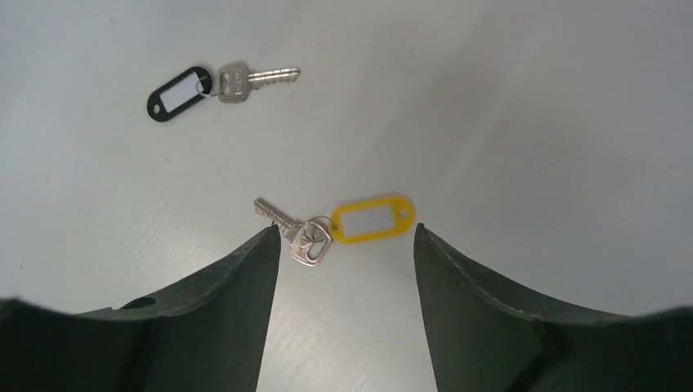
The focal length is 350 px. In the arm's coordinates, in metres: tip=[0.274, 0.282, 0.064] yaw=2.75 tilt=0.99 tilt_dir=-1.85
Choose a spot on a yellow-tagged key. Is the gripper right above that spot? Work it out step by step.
Yellow-tagged key: pixel (373, 220)
Spot straight below the gripper: (362, 233)
Offset right in the picture: about 0.007 m
Offset up in the picture: about 0.007 m
Picture right, in the arm's axes = (cos(yaw), sin(yaw)) = (cos(2.75), sin(2.75)) = (-0.924, 0.382)
Picture up, in the arm's axes = (-sin(yaw), cos(yaw)) = (-0.382, -0.924)
Move = offset right * picture right + offset up * picture up = 0.007 * (-0.924, 0.382) + 0.007 * (-0.382, -0.924) = (-0.009, -0.004) m
Goal = tip + move = (0.274, 0.282) + (-0.009, -0.004) = (0.265, 0.278) m
Distance to move = sqrt((-0.009)^2 + (-0.004)^2) = 0.010 m
Lined up (within 0.02 m)? 0.010 < 0.02, so yes
